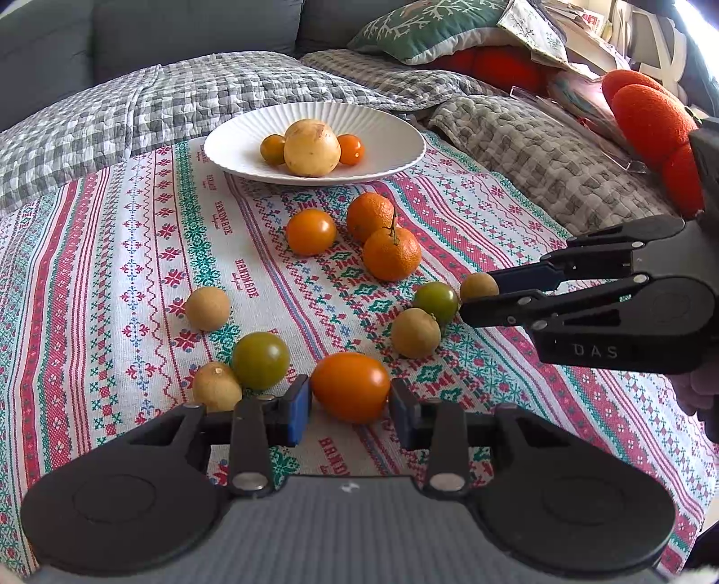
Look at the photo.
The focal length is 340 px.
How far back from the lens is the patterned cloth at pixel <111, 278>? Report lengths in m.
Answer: ~0.196 m
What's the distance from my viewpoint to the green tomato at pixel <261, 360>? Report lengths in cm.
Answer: ~15.6 cm
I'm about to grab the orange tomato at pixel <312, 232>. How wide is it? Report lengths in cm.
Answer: ~3.5 cm
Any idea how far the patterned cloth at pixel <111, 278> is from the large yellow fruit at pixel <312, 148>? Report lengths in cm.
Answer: ~19.3 cm
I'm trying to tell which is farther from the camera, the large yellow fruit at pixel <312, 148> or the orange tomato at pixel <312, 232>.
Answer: The large yellow fruit
